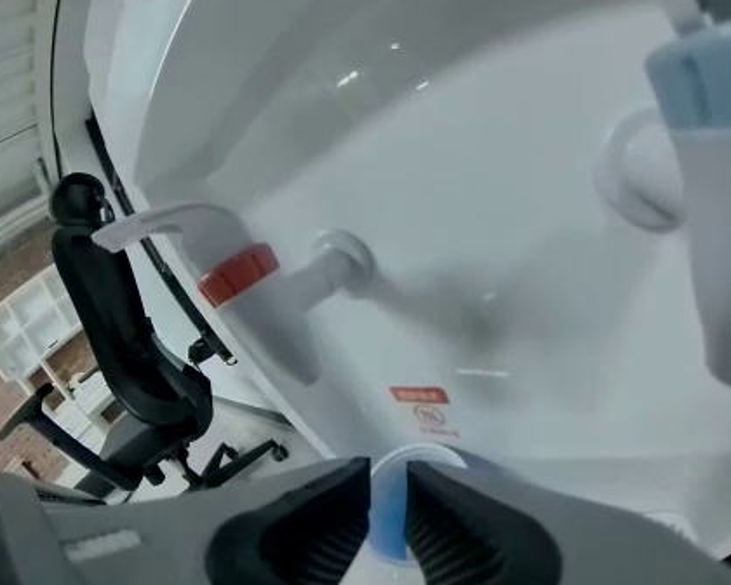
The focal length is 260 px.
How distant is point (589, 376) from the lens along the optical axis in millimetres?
70

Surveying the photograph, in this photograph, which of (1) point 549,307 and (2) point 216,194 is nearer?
(1) point 549,307

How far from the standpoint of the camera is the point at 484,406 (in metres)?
0.11

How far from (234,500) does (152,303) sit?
2305 mm

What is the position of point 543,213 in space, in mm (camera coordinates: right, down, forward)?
(46, -22, 60)

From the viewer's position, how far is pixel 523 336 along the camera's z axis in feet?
0.26

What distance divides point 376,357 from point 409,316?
3.7 cm

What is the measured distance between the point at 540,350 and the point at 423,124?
0.264 feet

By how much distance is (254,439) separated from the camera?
3.752ft

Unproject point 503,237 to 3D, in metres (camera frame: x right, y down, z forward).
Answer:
(0.039, -0.016, 0.069)

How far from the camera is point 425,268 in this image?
89 mm

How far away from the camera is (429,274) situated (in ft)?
0.29

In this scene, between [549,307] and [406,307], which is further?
[406,307]

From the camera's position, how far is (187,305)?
6.225 feet

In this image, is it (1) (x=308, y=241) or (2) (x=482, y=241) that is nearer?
(2) (x=482, y=241)

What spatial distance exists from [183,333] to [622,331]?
2363 millimetres

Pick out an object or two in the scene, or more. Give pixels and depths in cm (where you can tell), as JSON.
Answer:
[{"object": "water dispenser", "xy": [517, 241]}, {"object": "blue cup", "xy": [388, 523], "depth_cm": 12.0}]

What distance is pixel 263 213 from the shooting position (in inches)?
4.58
